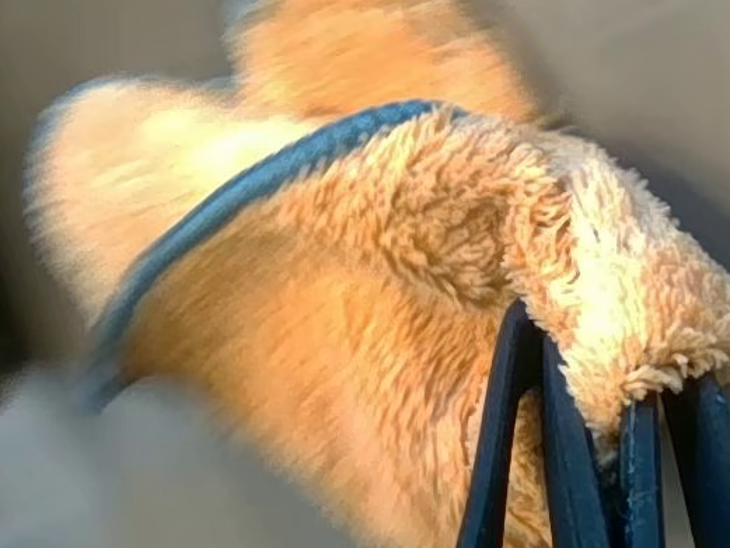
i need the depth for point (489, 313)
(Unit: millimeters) About 135 millimeters
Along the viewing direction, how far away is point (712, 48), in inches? About 4.0 inches
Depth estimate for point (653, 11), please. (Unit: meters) About 0.107 meters
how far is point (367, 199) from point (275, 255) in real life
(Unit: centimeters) About 2.5 centimeters
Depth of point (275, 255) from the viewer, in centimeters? About 15.3 centimeters
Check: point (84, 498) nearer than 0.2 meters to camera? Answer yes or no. No
